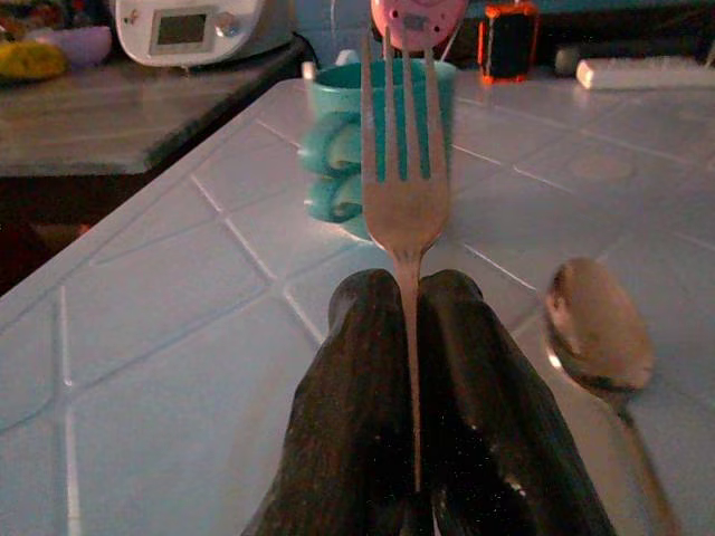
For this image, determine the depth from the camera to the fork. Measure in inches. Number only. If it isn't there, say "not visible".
4.4
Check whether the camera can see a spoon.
Yes.
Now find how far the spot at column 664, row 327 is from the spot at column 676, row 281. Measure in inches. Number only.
1.4
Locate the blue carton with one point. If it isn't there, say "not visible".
not visible
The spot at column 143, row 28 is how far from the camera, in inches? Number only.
29.5
